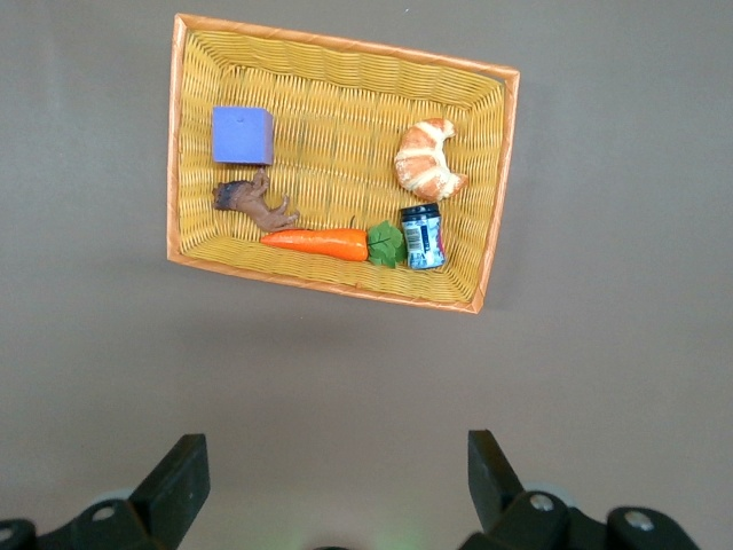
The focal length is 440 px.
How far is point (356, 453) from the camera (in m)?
0.647
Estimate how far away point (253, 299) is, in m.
0.612
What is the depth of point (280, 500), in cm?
66.3
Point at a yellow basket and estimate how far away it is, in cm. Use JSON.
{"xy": [341, 97], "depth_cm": 56.3}
